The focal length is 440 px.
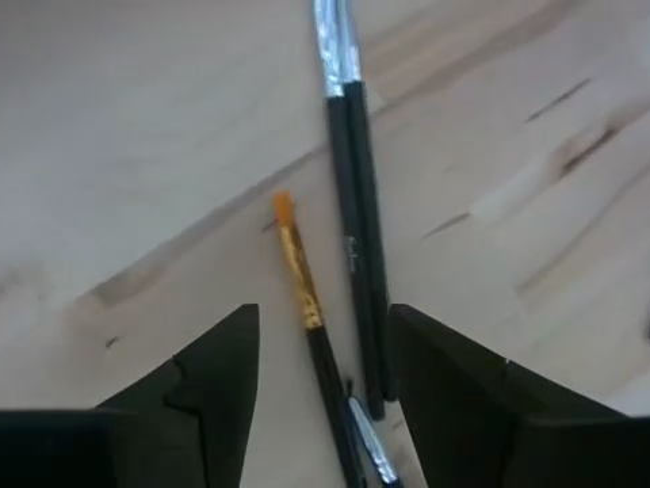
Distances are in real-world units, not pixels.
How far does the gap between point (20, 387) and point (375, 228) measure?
12.1 centimetres

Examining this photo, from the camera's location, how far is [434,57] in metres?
0.151

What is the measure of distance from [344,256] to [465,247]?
0.139ft

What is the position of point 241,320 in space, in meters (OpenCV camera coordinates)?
(-0.018, 0.016, 0.091)

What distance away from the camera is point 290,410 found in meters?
0.142

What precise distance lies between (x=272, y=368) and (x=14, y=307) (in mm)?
82

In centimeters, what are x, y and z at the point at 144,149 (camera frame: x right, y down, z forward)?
(-5.6, -2.9, 13.3)

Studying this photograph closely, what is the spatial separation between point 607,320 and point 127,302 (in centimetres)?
16.6

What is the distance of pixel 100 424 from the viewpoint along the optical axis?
33mm

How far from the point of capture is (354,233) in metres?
0.144

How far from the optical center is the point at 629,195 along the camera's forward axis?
0.165 meters

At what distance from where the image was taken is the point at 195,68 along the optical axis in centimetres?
13.6

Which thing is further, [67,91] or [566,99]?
[566,99]

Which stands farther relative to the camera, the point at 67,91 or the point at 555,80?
the point at 555,80

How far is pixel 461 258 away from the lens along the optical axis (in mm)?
153

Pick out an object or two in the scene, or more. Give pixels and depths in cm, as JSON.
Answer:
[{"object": "silver ferrule", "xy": [332, 57], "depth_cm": 14.3}]

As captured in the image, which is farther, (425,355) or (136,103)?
(136,103)

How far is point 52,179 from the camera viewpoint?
0.127m
